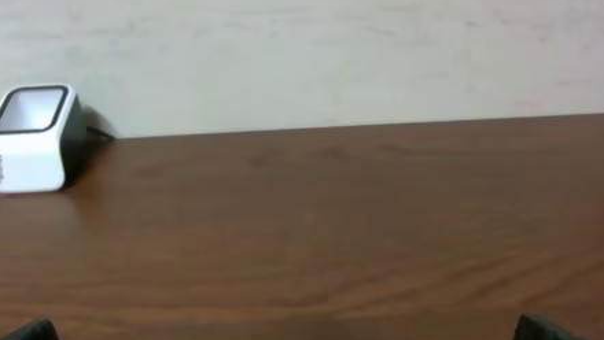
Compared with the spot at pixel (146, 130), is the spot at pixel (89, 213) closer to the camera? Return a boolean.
True
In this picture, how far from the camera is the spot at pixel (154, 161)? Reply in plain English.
I'd say 52.6 cm.
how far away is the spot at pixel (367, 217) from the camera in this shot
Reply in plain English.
Depth: 41.7 cm.
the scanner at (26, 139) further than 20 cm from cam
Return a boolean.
True
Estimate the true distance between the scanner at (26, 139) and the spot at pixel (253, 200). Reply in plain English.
That's roughly 24.3 cm.
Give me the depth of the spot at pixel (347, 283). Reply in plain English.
Around 34.0 cm.
